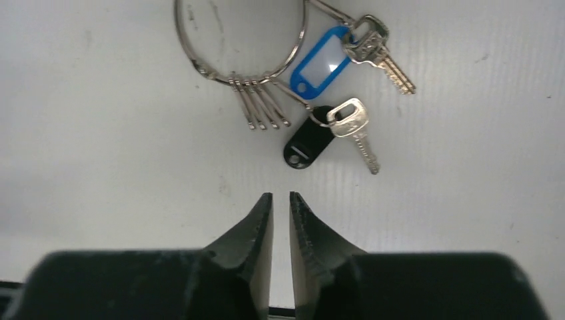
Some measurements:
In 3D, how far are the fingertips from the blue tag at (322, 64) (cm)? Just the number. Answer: 8.6
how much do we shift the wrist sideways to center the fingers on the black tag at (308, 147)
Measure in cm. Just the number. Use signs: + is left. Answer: -1.8
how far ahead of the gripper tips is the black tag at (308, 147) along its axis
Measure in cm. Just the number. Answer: 4.9
